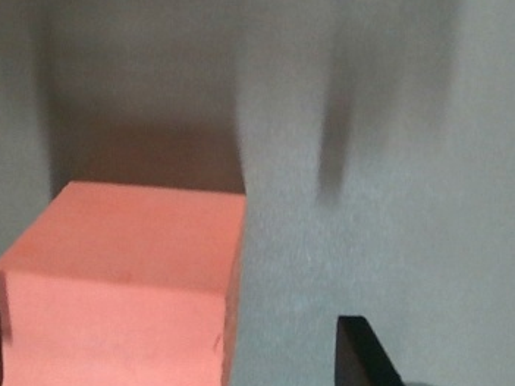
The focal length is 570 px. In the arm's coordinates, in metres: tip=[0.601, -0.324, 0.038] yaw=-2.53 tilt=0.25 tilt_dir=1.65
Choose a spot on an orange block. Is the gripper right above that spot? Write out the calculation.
Orange block: at (121, 336)
Spot straight below the gripper: (169, 344)
Offset right in the image ≈ -0.009 m
Offset up in the image ≈ 0.016 m
Image right, in the arm's axes = (cos(yaw), sin(yaw)) = (cos(-2.53), sin(-2.53)) = (-0.819, -0.574)
Image up, in the arm's axes = (-sin(yaw), cos(yaw)) = (0.574, -0.819)
Move = offset right × image right + offset up × image up = -0.009 × (-0.819, -0.574) + 0.016 × (0.574, -0.819) = (0.017, -0.008) m
New position = tip + move = (0.601, -0.324) + (0.017, -0.008) = (0.618, -0.332) m
Length of the move = √(0.017² + (-0.008)²) = 0.019 m
Lined up (within 0.02 m)? 0.019 < 0.02, so yes
